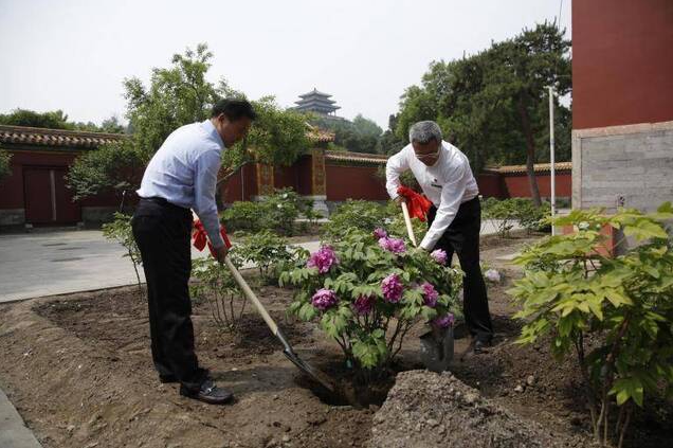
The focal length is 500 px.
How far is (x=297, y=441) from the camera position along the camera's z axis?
2.30 metres

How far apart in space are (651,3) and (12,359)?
873 cm

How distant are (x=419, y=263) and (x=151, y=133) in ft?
42.9

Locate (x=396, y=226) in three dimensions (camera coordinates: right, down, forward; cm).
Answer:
(82, 3, 692)

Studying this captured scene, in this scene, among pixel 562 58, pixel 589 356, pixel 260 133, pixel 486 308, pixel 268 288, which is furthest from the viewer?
pixel 562 58

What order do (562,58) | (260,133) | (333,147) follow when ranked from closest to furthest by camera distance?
1. (260,133)
2. (562,58)
3. (333,147)

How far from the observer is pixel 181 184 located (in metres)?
2.70

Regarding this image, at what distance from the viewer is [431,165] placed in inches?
140

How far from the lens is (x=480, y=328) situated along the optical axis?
369 centimetres

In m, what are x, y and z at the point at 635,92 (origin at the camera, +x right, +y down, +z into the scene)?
(4.45, -1.95, 7.48)

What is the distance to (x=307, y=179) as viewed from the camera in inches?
924

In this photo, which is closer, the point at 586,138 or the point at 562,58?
the point at 586,138

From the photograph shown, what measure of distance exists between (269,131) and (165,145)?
39.1ft

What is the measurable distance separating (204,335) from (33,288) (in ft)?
11.2

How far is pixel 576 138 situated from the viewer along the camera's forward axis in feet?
26.4

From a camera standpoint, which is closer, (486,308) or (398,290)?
(398,290)

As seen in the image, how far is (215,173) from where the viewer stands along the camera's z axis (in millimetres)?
2688

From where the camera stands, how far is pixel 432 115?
103 feet

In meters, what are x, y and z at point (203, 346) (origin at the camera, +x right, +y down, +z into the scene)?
(-0.96, 0.89, 3.63)

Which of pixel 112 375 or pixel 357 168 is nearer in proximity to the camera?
pixel 112 375

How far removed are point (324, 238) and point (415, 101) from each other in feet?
85.9

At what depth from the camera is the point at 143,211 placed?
8.85 ft

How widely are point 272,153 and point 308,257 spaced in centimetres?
1228
